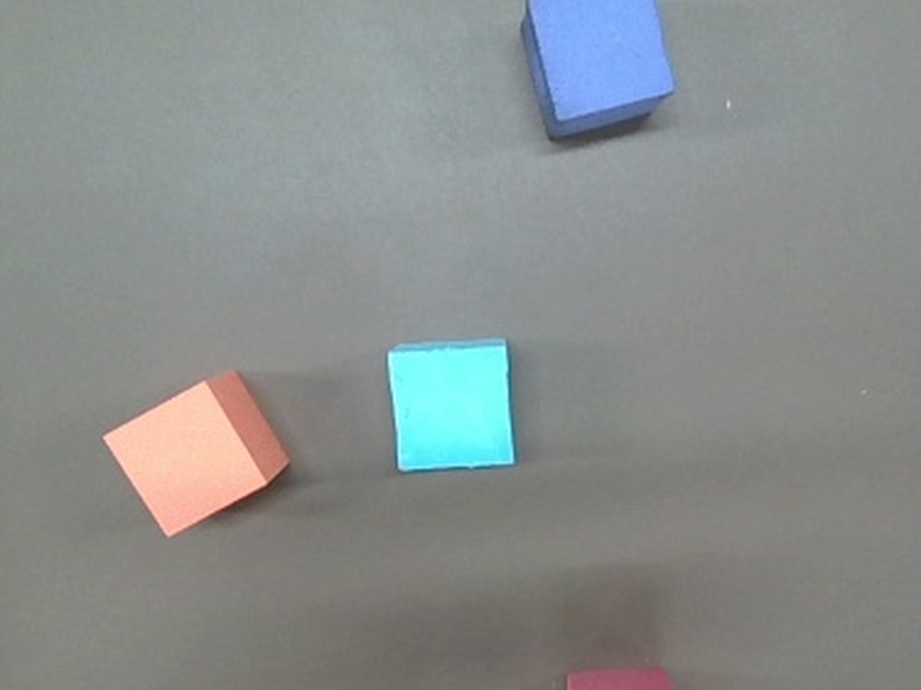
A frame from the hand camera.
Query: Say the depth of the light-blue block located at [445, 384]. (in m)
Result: ~0.476 m.
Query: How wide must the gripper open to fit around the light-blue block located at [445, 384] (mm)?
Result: ~58 mm.
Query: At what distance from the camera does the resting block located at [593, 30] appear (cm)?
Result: ~44.4 cm.
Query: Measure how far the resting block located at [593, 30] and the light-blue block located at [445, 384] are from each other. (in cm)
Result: ~18.1 cm.
